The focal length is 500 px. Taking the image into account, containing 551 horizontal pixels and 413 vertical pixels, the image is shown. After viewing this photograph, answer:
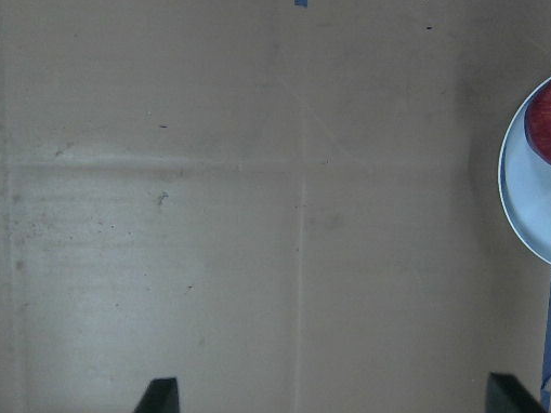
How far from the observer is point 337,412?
0.458m

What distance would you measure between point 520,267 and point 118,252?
35.6 centimetres

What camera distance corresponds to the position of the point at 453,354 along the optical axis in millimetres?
450

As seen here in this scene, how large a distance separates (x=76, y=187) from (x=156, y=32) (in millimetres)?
148

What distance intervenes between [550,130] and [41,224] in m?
0.422

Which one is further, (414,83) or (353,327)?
(353,327)

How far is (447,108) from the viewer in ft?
1.385

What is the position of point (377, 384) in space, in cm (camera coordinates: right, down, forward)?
(9.3, 16.3, 45.4)

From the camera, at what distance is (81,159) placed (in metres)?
0.433

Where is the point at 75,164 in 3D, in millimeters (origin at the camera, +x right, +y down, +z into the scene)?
(-170, -36, 434)

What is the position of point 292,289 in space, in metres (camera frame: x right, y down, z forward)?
(0.015, 0.074, 0.444)

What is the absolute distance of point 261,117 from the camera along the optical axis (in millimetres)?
426

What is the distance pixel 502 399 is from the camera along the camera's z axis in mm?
132

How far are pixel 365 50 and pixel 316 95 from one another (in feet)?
0.182

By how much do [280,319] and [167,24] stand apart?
0.890 ft

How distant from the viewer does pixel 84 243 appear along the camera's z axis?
0.442 m

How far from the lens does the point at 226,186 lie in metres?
0.434

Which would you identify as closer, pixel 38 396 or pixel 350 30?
pixel 350 30

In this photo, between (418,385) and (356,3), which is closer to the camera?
(356,3)

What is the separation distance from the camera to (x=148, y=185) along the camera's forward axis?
0.435 metres

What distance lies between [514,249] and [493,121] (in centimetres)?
11.5
